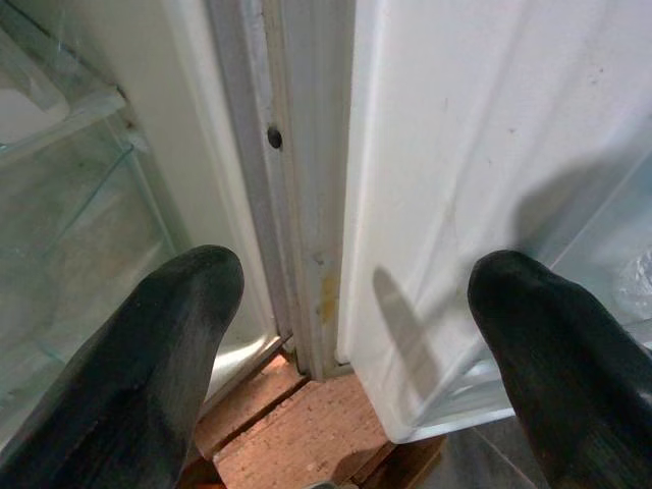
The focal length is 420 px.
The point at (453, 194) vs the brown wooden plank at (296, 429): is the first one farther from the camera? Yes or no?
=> no
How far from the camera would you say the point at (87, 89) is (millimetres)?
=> Maybe 222 mm.
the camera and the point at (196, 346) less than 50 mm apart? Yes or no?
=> no
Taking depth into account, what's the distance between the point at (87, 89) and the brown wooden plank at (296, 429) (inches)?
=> Somewhere around 13 in.
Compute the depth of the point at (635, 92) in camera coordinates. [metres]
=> Close to 0.07 m.
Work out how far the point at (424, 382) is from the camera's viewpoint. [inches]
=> Roughly 9 in from the viewpoint.
